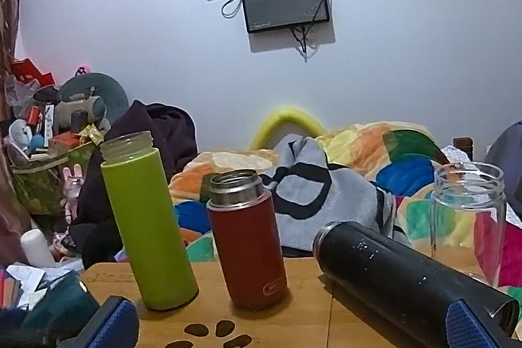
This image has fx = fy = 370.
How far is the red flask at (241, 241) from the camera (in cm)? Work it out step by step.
True size ~ 5.9 cm
Opposite edges: (215, 247), (278, 233)
Size in pixels = sqrt((278 - 215)**2 + (247 - 233)**2) = 65 px
Depth = focal length * true size / size in pixels = 370 * 5.9 / 65 = 33.6 cm
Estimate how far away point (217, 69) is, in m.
1.777
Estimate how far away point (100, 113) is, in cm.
175.2
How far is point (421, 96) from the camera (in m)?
1.705
